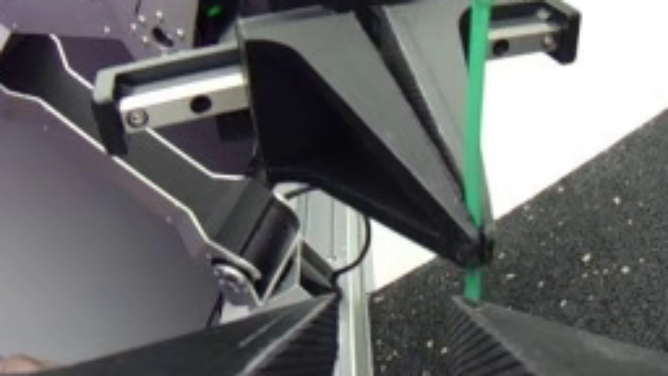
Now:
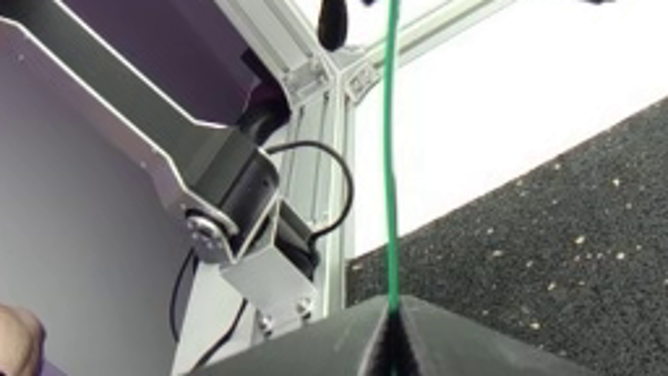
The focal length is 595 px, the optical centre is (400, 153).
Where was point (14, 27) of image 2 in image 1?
[35, 102]
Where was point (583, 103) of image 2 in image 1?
[581, 125]
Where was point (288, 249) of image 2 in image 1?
[312, 287]
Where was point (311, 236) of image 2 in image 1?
[333, 273]
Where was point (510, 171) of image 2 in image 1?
[518, 197]
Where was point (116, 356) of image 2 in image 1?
out of view
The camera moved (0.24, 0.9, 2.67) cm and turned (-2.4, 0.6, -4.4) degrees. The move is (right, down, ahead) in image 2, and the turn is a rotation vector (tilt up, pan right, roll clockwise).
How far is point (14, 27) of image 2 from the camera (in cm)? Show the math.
In image 1: (35, 102)
Lens distortion: too large to triangulate
Depth ≈ 34.8 cm
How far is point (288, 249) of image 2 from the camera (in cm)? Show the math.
In image 1: (312, 287)
Lens distortion: small
Without the rotation = (312, 287) rotated by (2.4, -0.6, 4.4) degrees = (297, 254)
Disparity in x = 297 − 288 = 9 px, too small to triangulate
Depth ≈ 46.8 cm
